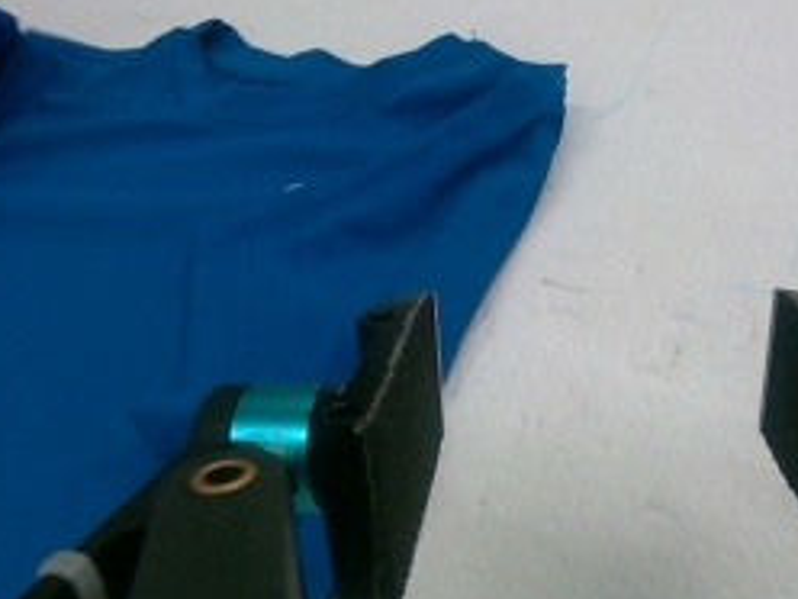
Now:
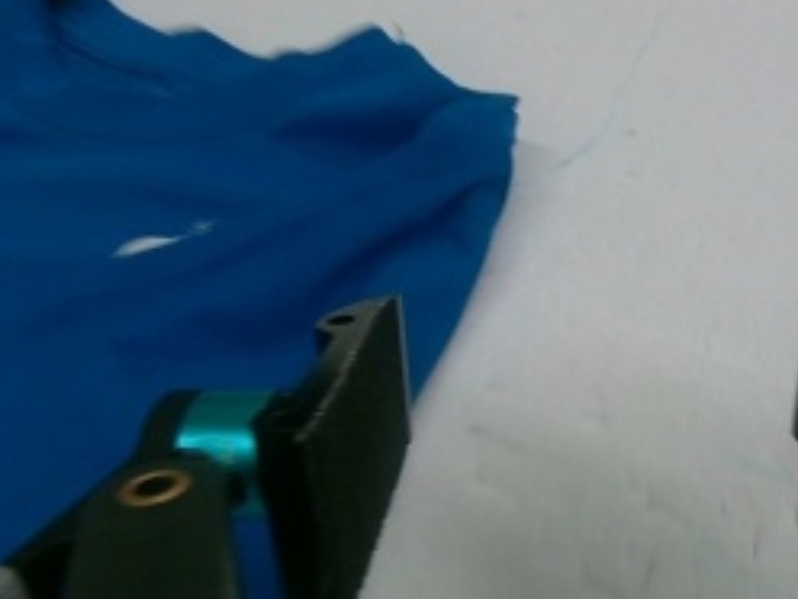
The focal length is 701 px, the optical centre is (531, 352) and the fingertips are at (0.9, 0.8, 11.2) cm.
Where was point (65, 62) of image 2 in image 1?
[216, 82]
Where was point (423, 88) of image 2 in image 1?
[491, 66]
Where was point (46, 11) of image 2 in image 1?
[201, 50]
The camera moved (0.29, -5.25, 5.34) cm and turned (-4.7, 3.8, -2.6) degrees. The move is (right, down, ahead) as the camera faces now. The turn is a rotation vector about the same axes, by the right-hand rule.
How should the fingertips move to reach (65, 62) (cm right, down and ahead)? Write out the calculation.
In image 1: (216, 82)
Lens distortion: small
Without the rotation = (216, 82) rotated by (4.7, -3.8, 2.6) degrees = (160, -13)
Disparity in x = 160 - 65 = 95 px
Pixels from centre = 160 - 531 = -371 px
Depth = (focal length * move right - pixels from centre * move ahead) / disparity = (701 * 0.29 - (-371) * 5.34) / 95 = (203.29 - (-1981.14)) / 95 = 2184.43 / 95 = 23.0 cm
Right of the camera ≈ -15.5 cm
Down from the camera ≈ -9.6 cm
From the fingertips = (right, down, depth) - fingertips = (-15.5, -9.6, 23.0) - (0.9, 0.8, 11.2) = (-16.4, -10.4, 11.8) cm
If I closed now, would that point be between the fingertips? no
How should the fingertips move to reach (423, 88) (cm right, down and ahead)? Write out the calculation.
In image 1: (491, 66)
Lens distortion: small
Without the rotation = (491, 66) rotated by (4.7, -3.8, 2.6) degrees = (457, -8)
Disparity in y = -8 - 88 = -96 px
Pixels from centre = -8 - 352 = -360 px
Depth = (focal length * move down - pixels from centre * move ahead) / disparity = (701 * (-5.25) - (-360) * 5.34) / (-96) = (-3680.25 - (-1922.4)) / (-96) = -1757.85 / (-96) = 18.3 cm
Right of the camera = (x - centre x) * depth / focal length = (423 - 531) * 18.3 / 701 = -2.8 cm
Down from the camera = (y - centre y) * depth / focal length = (88 - 352) * 18.3 / 701 = -6.9 cm
From the fingertips = (right, down, depth) - fingertips = (-2.8, -6.9, 18.3) - (0.9, 0.8, 11.2) = (-3.7, -7.7, 7.1) cm
If I closed now, would that point be between the fingertips? no
